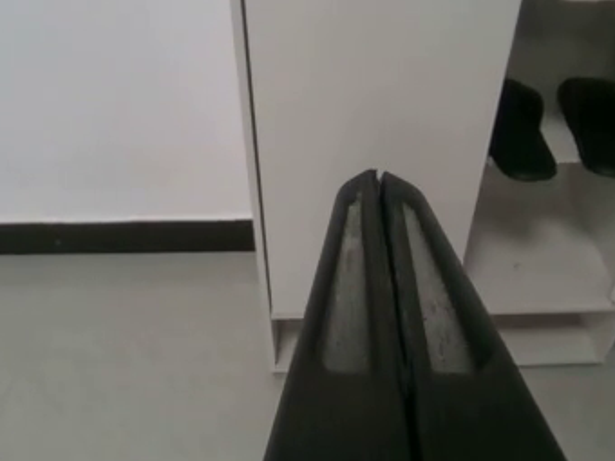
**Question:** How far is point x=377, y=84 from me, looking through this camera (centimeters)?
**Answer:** 61.0cm.

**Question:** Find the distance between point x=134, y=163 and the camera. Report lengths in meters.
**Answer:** 1.042m.

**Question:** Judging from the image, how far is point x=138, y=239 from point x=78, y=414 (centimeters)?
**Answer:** 34.6cm.

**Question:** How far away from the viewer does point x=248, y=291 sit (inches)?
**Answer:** 43.4in.

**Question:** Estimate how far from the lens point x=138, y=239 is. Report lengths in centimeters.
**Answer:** 115.0cm.

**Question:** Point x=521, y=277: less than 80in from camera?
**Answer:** Yes.

